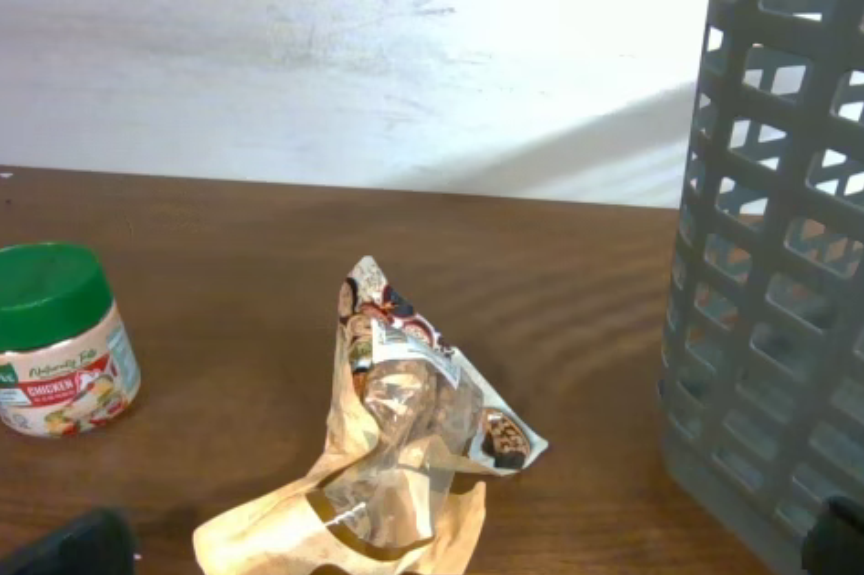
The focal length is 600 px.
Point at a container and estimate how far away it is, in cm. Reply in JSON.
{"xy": [28, 302], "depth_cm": 26.7}
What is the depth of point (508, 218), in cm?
58.0
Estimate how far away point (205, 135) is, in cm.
57.6
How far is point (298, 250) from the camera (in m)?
0.496
